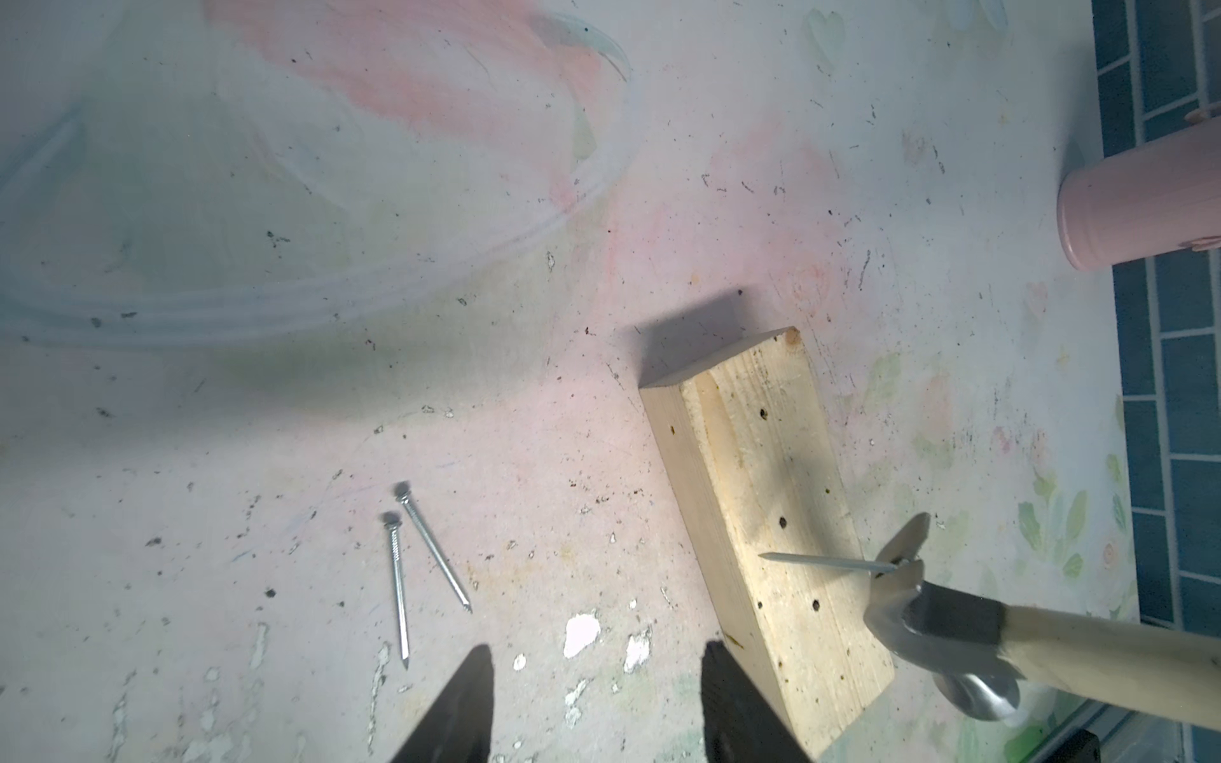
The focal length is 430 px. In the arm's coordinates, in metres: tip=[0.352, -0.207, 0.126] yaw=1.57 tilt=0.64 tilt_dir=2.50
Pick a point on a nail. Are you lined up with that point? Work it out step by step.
Nail: at (825, 562)
Spot straight below the gripper: (498, 532)
Offset right in the image ≈ 0.156 m
Offset up in the image ≈ -0.020 m
Image right, in the arm's axes = (cos(yaw), sin(yaw)) = (cos(1.57), sin(1.57)) = (0.001, 1.000)
Image up, in the arm's axes = (-sin(yaw), cos(yaw)) = (-1.000, 0.001)
Move = offset right · image right + offset up · image up = 0.156 · (0.001, 1.000) + (-0.020) · (-1.000, 0.001) = (0.020, 0.156) m
Target = tip + move = (0.352, -0.207) + (0.020, 0.156) = (0.372, -0.051) m
Length of the move = √(0.020² + 0.156²) = 0.157 m
Lined up (within 0.02 m)? 0.157 ≥ 0.02, so no
